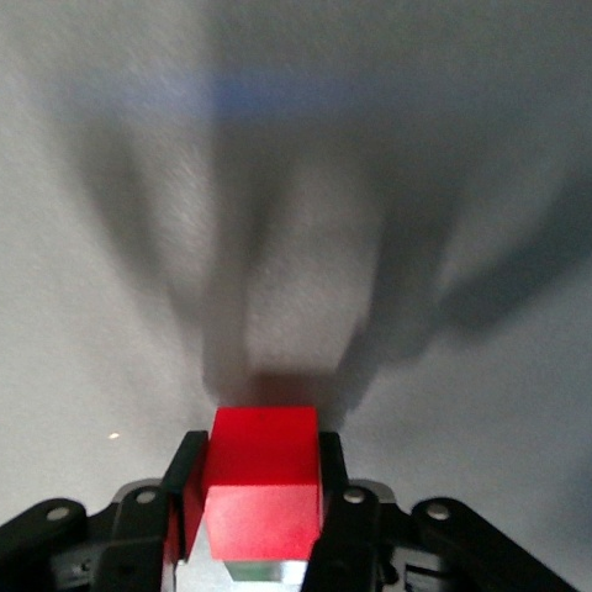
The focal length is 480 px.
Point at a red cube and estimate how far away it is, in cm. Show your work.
Location: (262, 476)
Endpoints: (262, 407), (262, 561)
Size in the image = 561 - 407 = 154 px
Actual size ~ 4.7 cm
Depth = focal length * actual size / size in the image = 480 * 4.7 / 154 = 14.6 cm
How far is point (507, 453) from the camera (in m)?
0.188
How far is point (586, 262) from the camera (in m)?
0.128
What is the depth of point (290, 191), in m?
0.116
